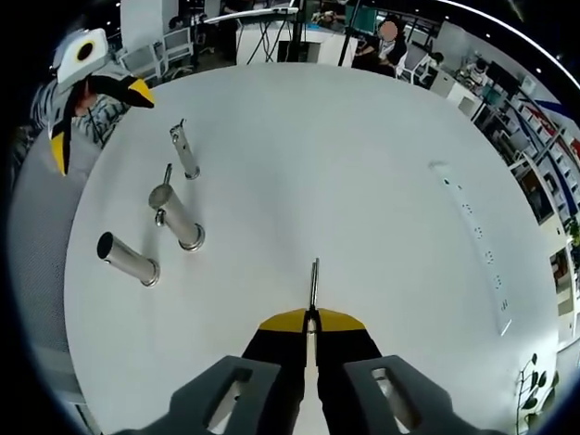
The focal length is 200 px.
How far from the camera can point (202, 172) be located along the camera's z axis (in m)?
0.203

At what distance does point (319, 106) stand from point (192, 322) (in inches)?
13.66

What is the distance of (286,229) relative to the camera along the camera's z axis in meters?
0.176

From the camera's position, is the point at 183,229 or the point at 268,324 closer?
the point at 268,324

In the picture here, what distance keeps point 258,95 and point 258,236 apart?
274 mm

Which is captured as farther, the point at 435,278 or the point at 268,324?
the point at 435,278

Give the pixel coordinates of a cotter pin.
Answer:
(314,279)

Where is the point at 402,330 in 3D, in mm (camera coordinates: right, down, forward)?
(99, 101, 133)

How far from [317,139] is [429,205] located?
17.2 centimetres

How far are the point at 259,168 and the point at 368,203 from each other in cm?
12.4

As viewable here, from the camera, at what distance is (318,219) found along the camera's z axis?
0.603 feet

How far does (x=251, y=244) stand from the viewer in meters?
0.166

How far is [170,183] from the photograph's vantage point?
0.194 meters

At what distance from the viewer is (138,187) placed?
0.189 m

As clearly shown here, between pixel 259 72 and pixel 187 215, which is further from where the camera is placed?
pixel 259 72

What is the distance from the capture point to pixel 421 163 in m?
0.249

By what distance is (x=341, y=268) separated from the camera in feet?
0.528

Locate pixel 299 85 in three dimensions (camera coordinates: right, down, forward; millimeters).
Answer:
(16, -273, 340)
